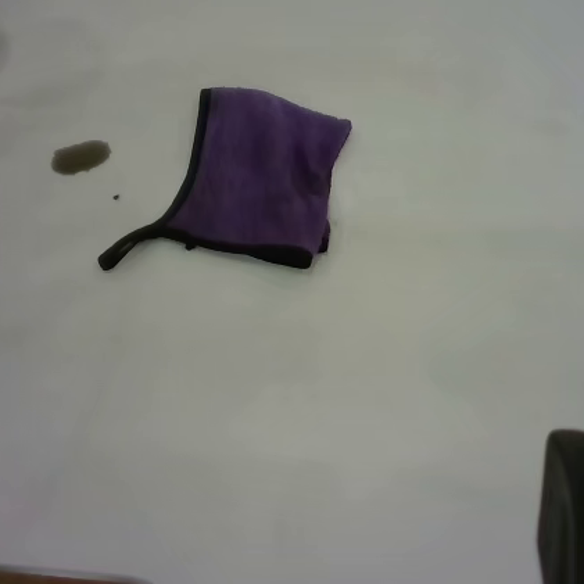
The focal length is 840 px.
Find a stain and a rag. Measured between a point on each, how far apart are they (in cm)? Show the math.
Stain: at (81, 158), depth ≈ 59.4 cm
Rag: at (261, 183), depth ≈ 56.4 cm
Gap across the image ≈ 13.0 cm
Depth gap = 59.4 - 56.4 = 3.0 cm
Distance = √(gap across the image² + depth gap²) = √(13.0² + 3.0²) = 13.3 cm
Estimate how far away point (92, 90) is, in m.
0.626
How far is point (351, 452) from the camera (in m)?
0.478
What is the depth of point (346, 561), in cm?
44.9
